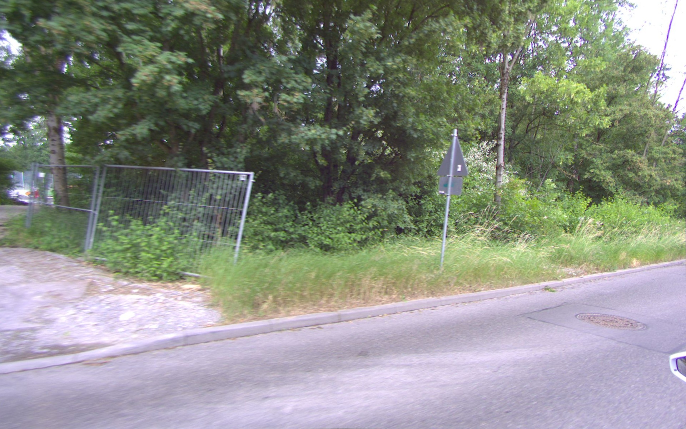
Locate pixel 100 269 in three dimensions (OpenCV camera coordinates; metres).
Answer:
(-4.22, 0.87, 6.07)

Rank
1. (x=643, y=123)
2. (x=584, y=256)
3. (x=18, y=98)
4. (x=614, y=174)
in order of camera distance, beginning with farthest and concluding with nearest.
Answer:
1. (x=614, y=174)
2. (x=643, y=123)
3. (x=584, y=256)
4. (x=18, y=98)

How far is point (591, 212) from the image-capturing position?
1288 centimetres

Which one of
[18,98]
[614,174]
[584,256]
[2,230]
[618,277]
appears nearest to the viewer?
[18,98]

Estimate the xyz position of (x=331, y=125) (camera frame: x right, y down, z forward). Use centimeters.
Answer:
(-26, -159, 637)

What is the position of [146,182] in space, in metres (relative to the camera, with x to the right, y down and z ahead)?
(-6.04, -0.99, 10.67)

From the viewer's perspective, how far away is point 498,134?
11345mm

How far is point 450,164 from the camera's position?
21.9 feet

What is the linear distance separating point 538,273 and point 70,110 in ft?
31.7

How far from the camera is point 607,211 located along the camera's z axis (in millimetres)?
14721

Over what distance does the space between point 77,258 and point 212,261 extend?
3038 mm

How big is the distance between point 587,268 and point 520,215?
2.34m

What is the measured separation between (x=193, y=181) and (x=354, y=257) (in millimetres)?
3662

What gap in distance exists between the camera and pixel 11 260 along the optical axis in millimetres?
5944

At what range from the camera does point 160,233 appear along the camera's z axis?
650cm

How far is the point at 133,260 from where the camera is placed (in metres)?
6.32

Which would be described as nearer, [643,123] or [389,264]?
[389,264]

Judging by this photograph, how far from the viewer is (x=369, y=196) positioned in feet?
27.1

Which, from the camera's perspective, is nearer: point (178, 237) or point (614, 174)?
point (178, 237)

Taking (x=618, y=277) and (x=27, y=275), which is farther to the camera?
(x=618, y=277)

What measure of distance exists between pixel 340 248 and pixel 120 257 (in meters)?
4.17

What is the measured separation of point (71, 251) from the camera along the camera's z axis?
7.13m

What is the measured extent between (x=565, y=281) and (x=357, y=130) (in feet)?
19.0
